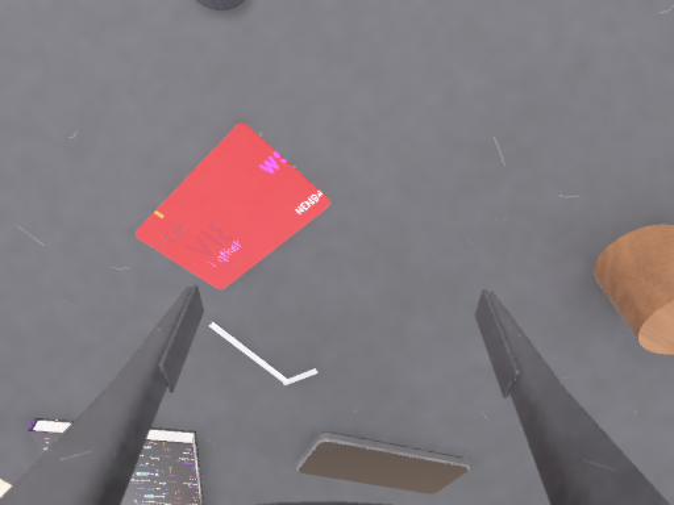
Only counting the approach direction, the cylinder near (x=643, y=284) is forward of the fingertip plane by 47 mm.
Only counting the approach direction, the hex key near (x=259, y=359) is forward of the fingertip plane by 76 mm.
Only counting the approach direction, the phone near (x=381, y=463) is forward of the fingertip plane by 79 mm.
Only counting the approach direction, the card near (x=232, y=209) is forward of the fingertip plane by 72 mm.
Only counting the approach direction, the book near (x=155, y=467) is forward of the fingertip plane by 75 mm.
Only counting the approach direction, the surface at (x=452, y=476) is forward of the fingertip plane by 81 mm.
